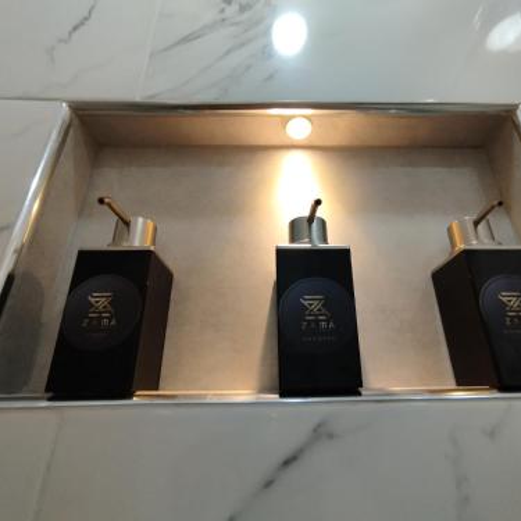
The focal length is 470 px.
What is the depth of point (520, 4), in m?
0.554
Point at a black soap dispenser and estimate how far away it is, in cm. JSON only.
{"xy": [113, 317], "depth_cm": 38.2}
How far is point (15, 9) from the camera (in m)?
0.534
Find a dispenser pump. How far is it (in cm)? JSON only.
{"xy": [129, 227], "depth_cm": 43.3}
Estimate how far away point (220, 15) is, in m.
0.542
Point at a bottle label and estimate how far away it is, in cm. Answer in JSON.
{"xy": [102, 313], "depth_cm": 38.4}
